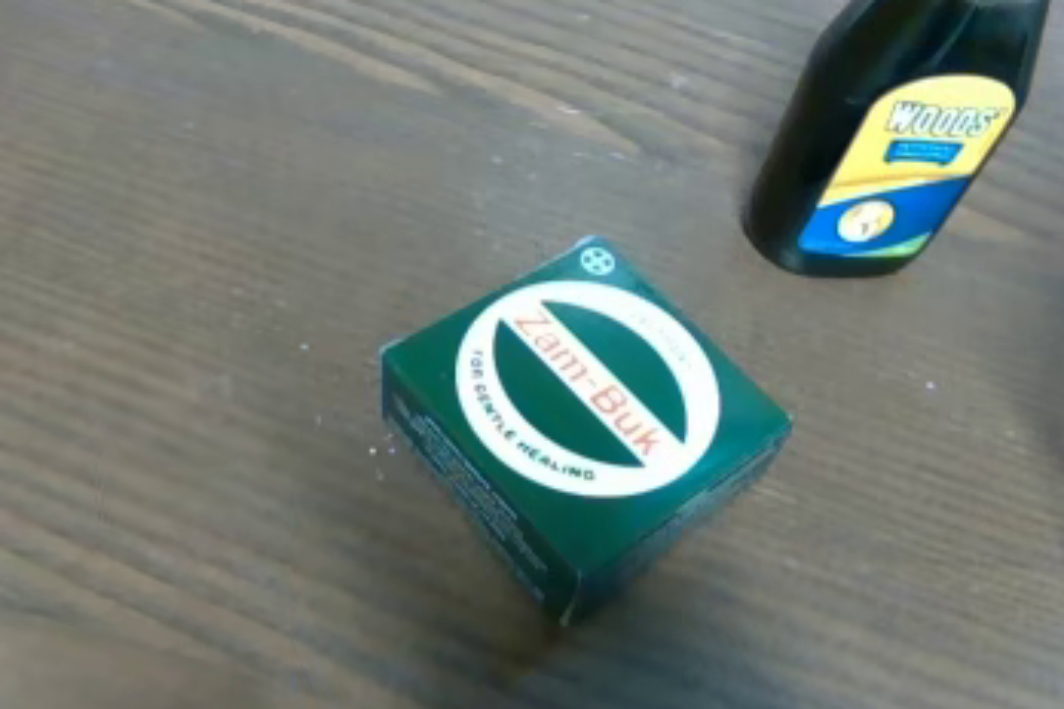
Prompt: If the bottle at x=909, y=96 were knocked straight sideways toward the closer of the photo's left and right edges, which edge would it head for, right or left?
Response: Right.

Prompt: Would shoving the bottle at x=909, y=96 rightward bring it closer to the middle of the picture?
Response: No.

